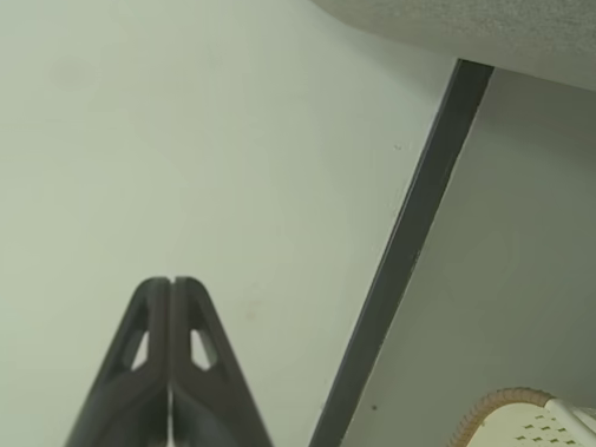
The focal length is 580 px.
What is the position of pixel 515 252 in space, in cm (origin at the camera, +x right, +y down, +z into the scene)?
(22.7, 3.3, 66.3)

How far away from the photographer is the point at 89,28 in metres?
0.55

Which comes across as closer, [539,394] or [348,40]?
[539,394]

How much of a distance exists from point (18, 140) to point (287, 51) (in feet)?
0.96

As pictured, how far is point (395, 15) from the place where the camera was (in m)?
0.39

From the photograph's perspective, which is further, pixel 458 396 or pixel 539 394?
pixel 458 396

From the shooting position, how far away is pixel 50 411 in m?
0.71

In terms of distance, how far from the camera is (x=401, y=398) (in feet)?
2.59

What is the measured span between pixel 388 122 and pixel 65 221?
0.38 m

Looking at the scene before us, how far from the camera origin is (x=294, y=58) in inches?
24.92

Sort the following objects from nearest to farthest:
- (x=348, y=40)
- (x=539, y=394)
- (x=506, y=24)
(x=506, y=24), (x=539, y=394), (x=348, y=40)

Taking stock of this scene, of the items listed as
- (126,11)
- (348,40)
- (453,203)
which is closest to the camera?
(126,11)

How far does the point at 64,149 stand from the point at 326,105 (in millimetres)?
288

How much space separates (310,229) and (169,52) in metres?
0.27

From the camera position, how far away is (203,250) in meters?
0.69

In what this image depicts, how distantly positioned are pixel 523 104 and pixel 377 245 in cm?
22.6

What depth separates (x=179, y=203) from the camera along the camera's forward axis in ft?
2.15

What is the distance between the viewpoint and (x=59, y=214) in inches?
24.05

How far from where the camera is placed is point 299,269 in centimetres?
74.8

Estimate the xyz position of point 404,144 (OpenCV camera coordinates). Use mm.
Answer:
(121, -91, 723)

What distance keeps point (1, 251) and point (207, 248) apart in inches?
9.30

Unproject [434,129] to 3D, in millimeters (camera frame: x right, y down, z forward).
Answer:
(156, -109, 726)

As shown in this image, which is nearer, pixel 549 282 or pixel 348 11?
pixel 348 11
